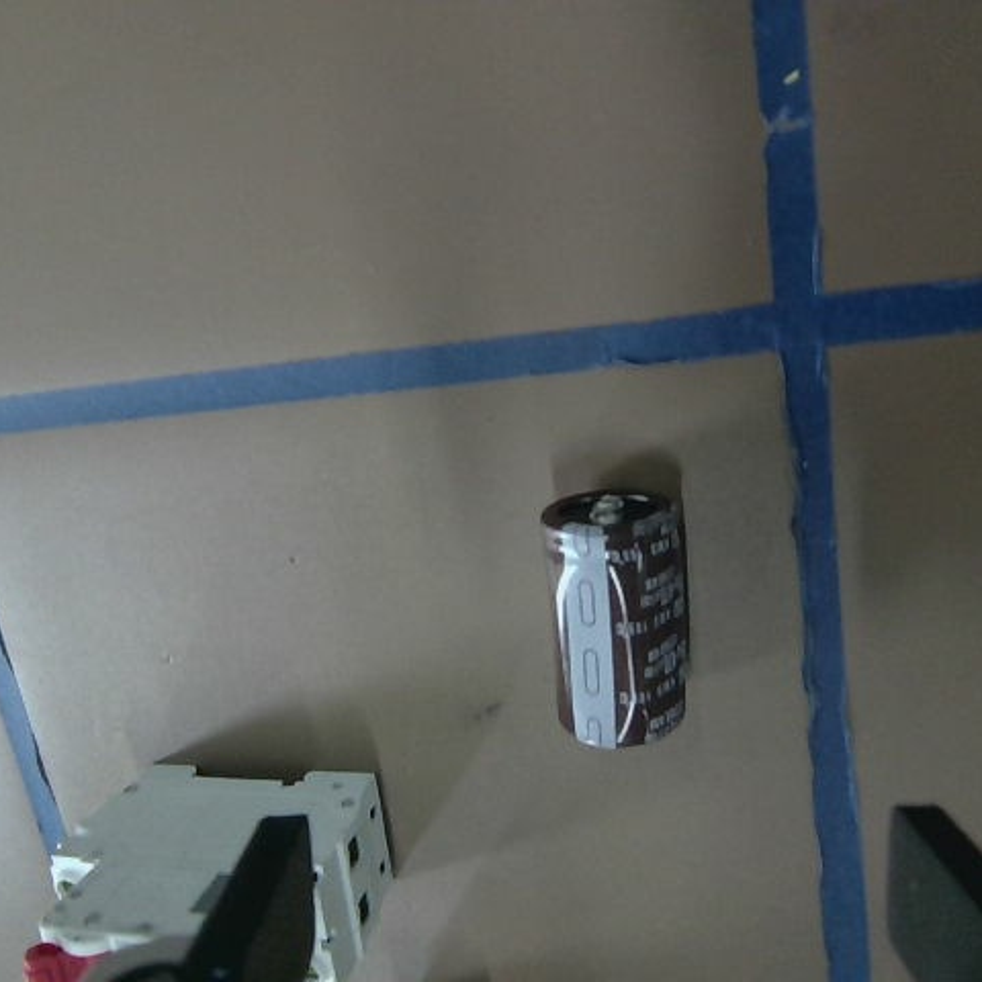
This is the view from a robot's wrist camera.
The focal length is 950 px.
The gripper's remaining advance to be level with the capacitor located at (616, 547) is four centimetres.
The in-plane displacement between the gripper axis and the capacitor located at (616, 547) amounts to one centimetre to the right and four centimetres up.
